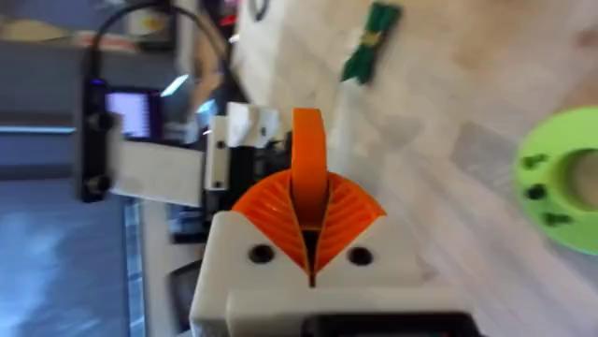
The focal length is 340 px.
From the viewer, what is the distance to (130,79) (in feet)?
9.079

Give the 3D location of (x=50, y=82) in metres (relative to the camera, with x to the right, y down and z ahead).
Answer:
(-1.796, -0.575, 2.433)

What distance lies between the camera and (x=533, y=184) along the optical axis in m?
0.226

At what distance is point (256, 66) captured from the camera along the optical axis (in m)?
0.797

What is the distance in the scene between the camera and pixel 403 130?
367 millimetres

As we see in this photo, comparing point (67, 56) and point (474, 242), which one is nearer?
point (474, 242)

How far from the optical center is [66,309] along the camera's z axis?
2178 millimetres

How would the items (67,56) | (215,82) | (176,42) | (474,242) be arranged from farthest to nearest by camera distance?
(176,42), (67,56), (215,82), (474,242)

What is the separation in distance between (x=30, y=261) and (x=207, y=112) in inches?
78.51

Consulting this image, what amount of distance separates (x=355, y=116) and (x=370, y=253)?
330 mm

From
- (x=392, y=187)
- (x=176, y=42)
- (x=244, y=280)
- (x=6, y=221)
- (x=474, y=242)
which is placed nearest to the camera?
(x=244, y=280)

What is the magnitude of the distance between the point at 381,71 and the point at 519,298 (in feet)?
0.854

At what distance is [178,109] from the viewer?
2.503 meters

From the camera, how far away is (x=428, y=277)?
34.0cm

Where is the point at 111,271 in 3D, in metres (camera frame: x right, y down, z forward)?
(-1.317, 0.745, 2.350)

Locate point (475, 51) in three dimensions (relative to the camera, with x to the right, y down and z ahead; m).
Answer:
(0.146, -0.095, 0.289)

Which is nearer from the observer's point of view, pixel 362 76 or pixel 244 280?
pixel 244 280

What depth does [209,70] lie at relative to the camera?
1728 mm

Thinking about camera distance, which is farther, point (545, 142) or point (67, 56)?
point (67, 56)

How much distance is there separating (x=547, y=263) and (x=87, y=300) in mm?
2682

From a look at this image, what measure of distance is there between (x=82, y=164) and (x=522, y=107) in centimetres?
38.2

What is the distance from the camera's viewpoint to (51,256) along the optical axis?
2.240m

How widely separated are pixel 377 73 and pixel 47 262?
2634mm
